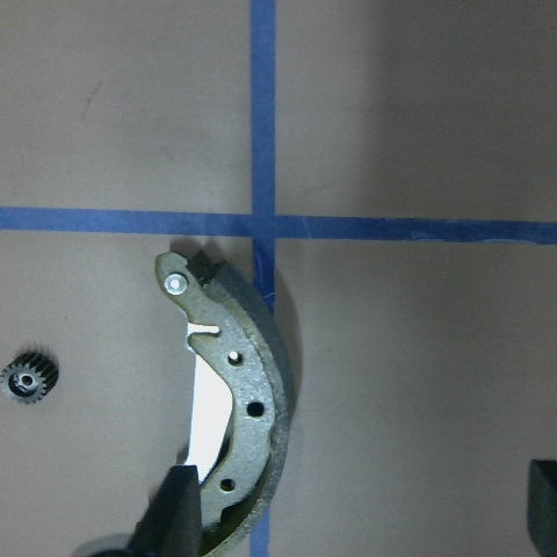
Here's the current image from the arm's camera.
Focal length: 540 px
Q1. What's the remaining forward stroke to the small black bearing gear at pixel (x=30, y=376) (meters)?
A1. 0.085 meters or so.

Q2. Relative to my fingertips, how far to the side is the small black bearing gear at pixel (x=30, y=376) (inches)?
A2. That's 5.7 inches to the left.

